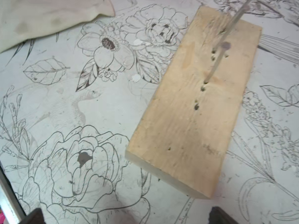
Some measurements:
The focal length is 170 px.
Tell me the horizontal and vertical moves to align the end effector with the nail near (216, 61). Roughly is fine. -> 10 cm right / 6 cm up
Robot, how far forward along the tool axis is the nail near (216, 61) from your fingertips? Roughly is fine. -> 13 cm
